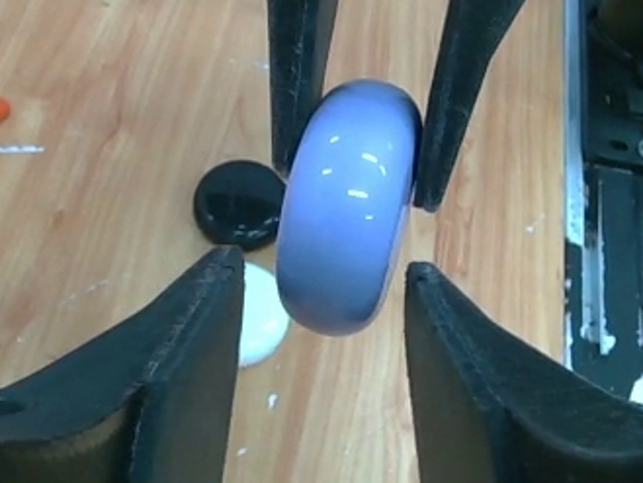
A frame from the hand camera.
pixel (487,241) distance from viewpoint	40.5 cm
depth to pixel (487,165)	42.5 cm
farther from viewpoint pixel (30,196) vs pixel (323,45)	pixel (30,196)
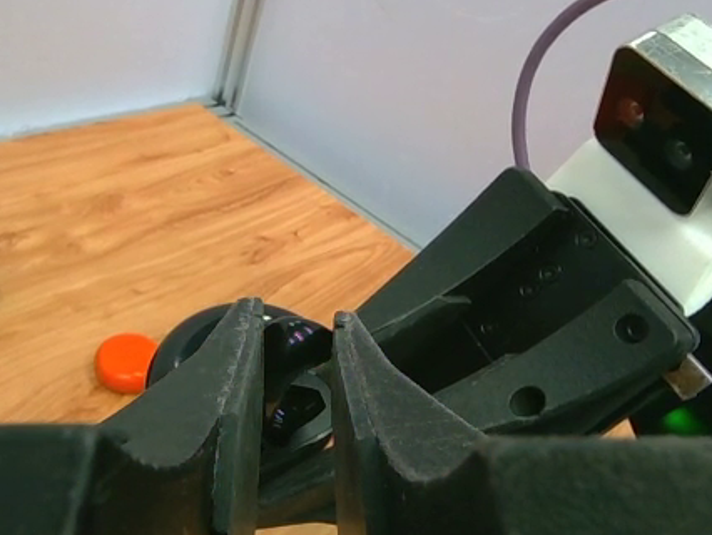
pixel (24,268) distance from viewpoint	52.5 cm
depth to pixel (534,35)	68.6 cm
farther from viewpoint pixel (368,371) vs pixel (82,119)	pixel (82,119)
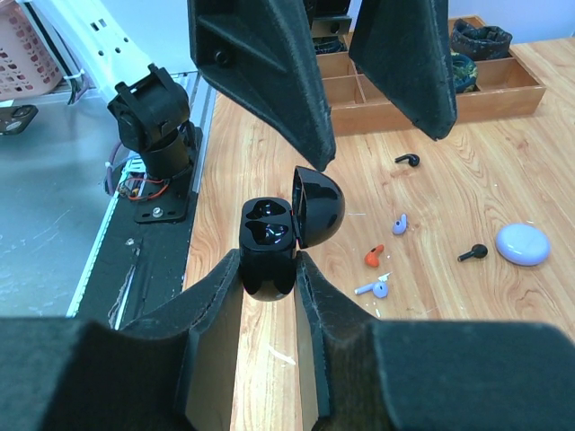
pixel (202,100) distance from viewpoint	65.5 cm
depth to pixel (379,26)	16.0 cm
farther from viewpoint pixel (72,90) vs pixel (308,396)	pixel (72,90)
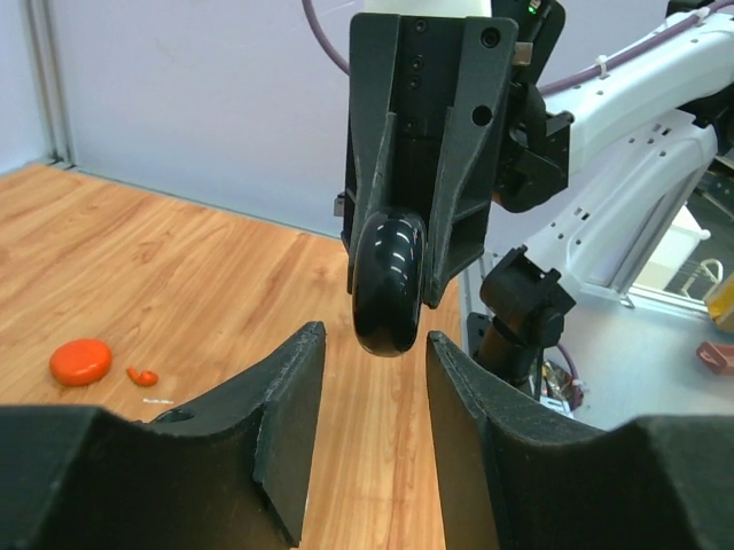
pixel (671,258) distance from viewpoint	172.8 cm
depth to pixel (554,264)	44.5 cm
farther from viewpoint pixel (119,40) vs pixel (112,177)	pixel (112,177)
